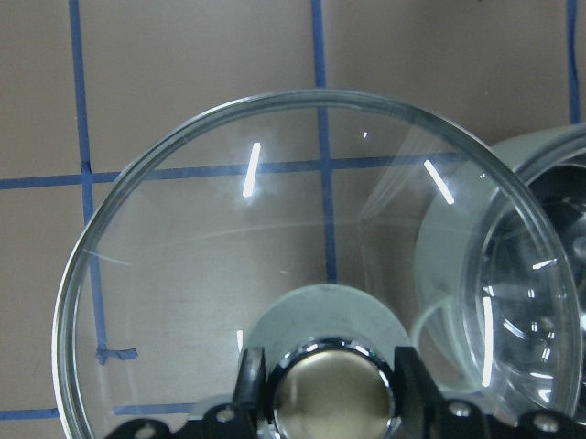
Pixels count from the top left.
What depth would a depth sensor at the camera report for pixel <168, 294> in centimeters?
42.7 cm

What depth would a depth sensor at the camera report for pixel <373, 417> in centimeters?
14.1 cm

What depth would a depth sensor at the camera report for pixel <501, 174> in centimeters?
19.6 cm

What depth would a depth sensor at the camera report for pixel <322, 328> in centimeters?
16.0 cm

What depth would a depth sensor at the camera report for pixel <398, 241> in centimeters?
42.0 cm

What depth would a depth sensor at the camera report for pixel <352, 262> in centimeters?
42.3 cm

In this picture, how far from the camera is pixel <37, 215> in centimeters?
42.7 cm

